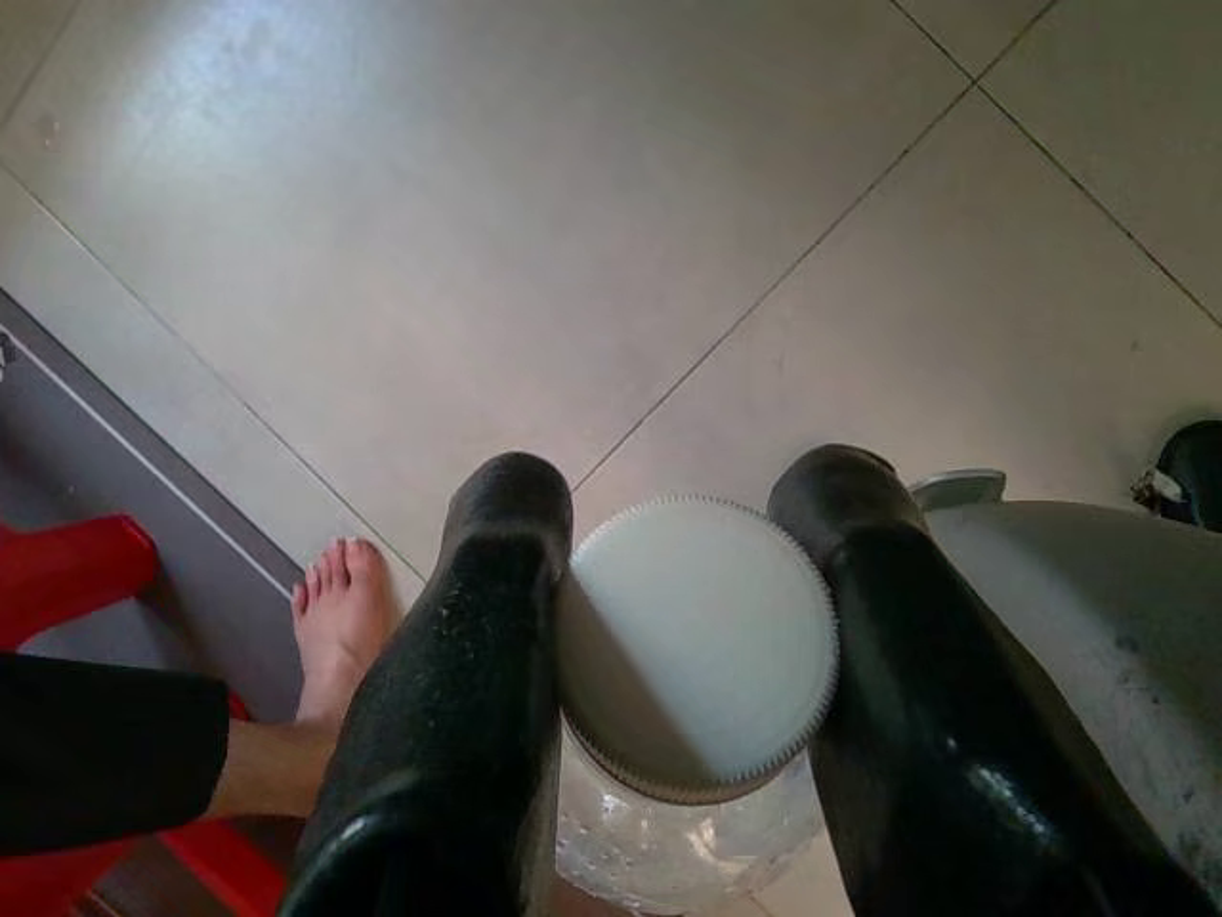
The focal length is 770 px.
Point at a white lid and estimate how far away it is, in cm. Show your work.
Pixel: (694, 625)
Edges: (696, 497), (696, 801)
Apparent size = 801 − 497 = 304 px
True size ≈ 2.8 cm
Distance from the camera = focal length × true size ÷ apparent size = 770 × 2.8 ÷ 304 = 7.1 cm
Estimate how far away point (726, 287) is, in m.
0.598
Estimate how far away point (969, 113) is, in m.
0.556
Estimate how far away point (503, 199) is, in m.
0.617
